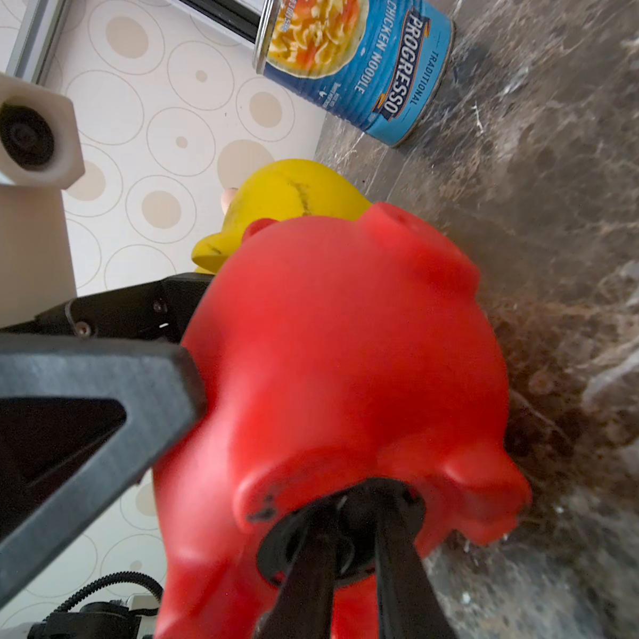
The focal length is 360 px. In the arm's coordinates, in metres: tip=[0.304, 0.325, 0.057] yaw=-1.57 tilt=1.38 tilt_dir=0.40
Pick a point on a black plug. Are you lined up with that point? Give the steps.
Black plug: pixel (347, 545)
Where the gripper would land, going straight down: (358, 521)
Offset right in the image ≈ 0.002 m
Offset up in the image ≈ -0.006 m
Image right, in the arm's axes = (cos(yaw), sin(yaw)) = (cos(-1.57), sin(-1.57)) = (0.001, -1.000)
Image up, in the arm's axes = (-sin(yaw), cos(yaw)) = (1.000, 0.001)
Move = offset right * image right + offset up * image up = 0.002 * (0.001, -1.000) + (-0.006) * (1.000, 0.001) = (-0.006, -0.002) m
New position = tip + move = (0.304, 0.325) + (-0.006, -0.002) = (0.298, 0.323) m
Distance to move = sqrt((-0.006)^2 + (-0.002)^2) = 0.006 m
Lined up (within 0.02 m)? 0.006 < 0.02, so yes
